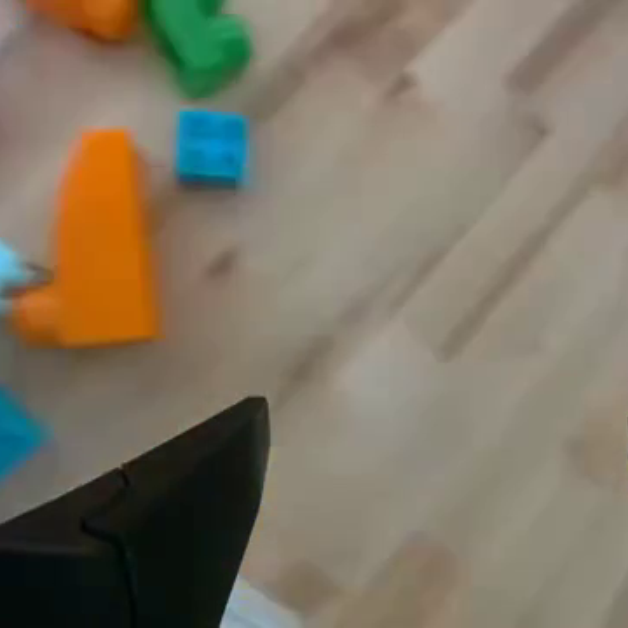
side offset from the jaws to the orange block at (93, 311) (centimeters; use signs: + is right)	-14.1
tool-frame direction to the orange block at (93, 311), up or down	down
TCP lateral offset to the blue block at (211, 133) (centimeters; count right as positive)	-9.9
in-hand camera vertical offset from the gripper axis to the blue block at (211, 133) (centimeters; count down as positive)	-4.7
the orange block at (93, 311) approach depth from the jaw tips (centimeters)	13.3
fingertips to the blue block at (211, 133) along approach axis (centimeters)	19.0
